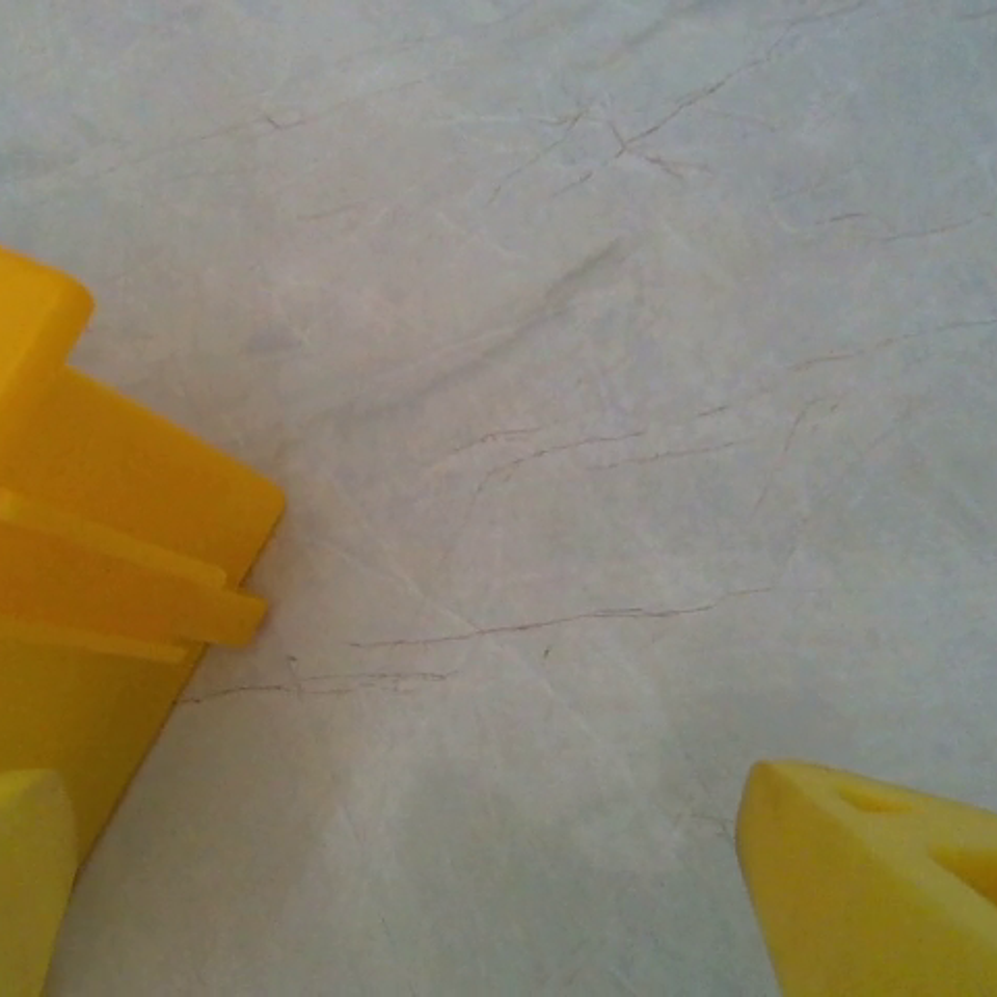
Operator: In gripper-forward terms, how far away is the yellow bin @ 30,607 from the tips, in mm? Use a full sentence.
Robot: The fingertips would draw even with the yellow bin @ 30,607 after a forward move of 23mm.
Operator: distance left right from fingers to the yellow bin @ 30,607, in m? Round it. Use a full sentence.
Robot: Compared with the fingertips, the yellow bin @ 30,607 sits off to the side by 0.05m to the left.
